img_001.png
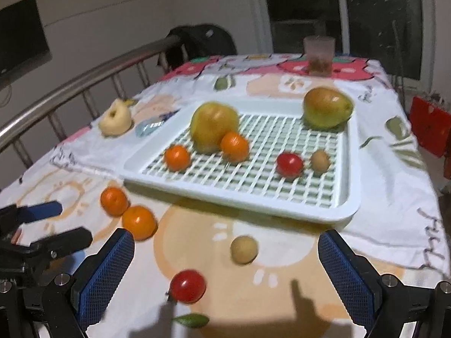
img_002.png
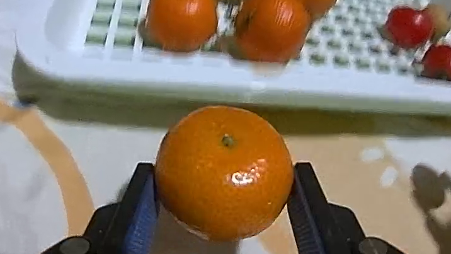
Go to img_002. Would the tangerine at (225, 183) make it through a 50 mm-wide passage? Yes
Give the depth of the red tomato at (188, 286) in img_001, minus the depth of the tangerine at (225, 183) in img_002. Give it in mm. 74
